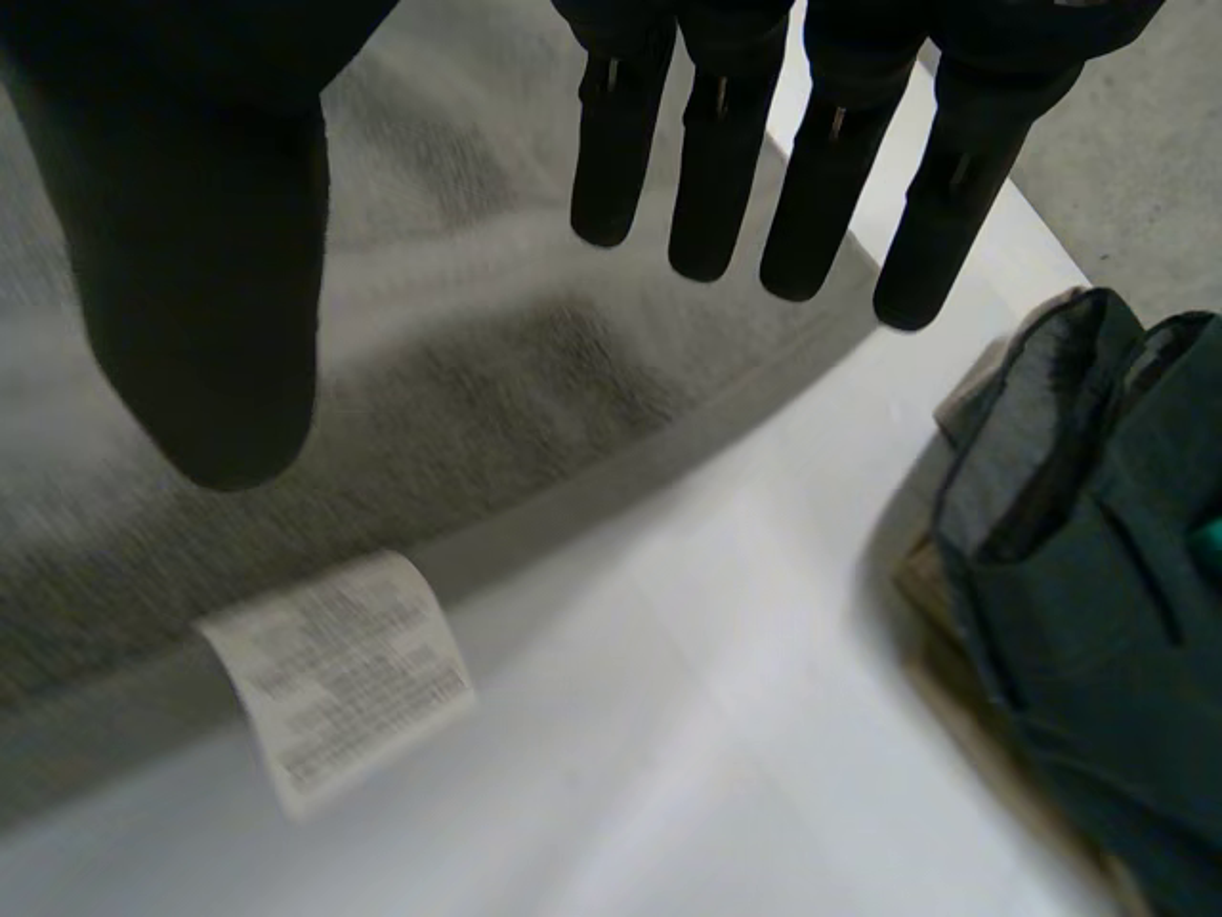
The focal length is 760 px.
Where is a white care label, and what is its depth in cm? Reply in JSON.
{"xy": [346, 669], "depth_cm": 17.6}
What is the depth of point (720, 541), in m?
0.253
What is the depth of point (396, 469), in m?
0.204
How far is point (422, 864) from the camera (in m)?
0.169
